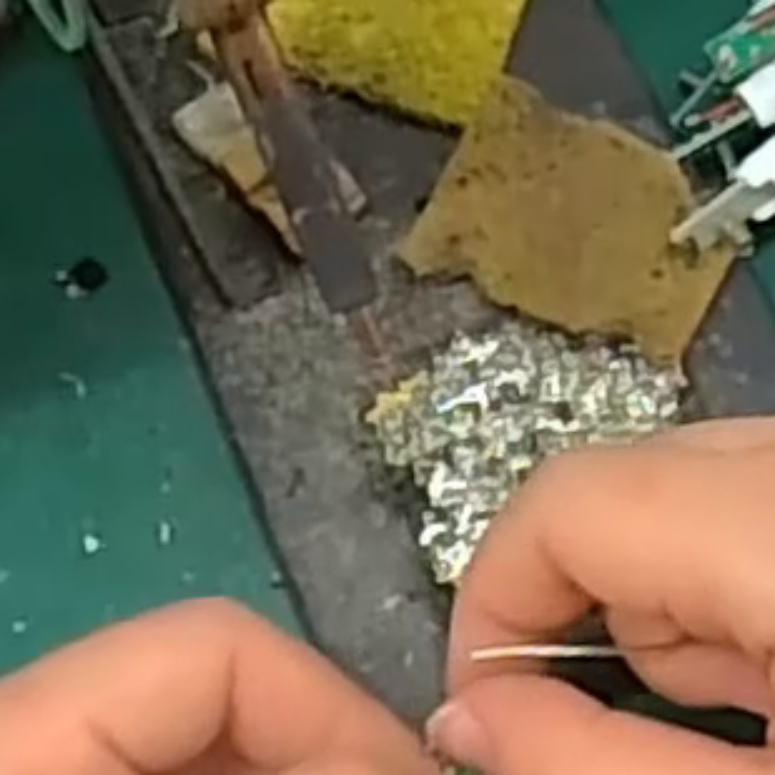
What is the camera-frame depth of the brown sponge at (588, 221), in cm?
30.7
